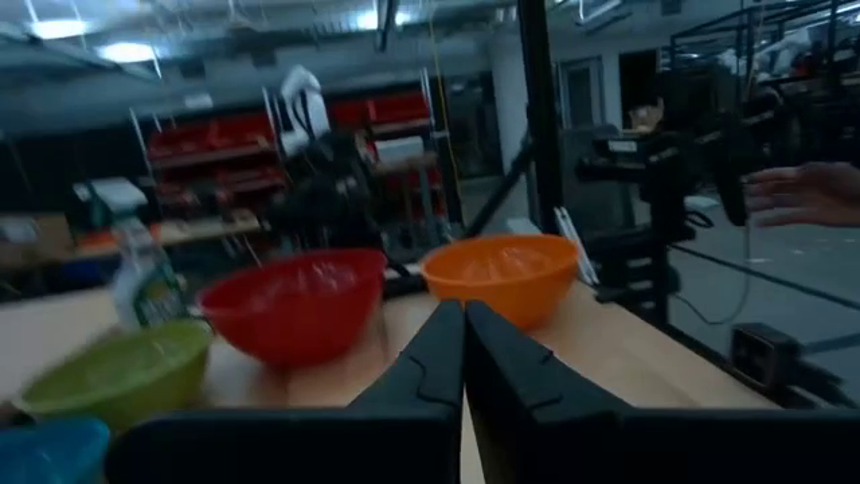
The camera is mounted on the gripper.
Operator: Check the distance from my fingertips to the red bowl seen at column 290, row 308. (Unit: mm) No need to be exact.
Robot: 431mm
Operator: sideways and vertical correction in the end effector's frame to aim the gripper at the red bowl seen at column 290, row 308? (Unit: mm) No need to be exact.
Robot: left: 175mm and down: 183mm
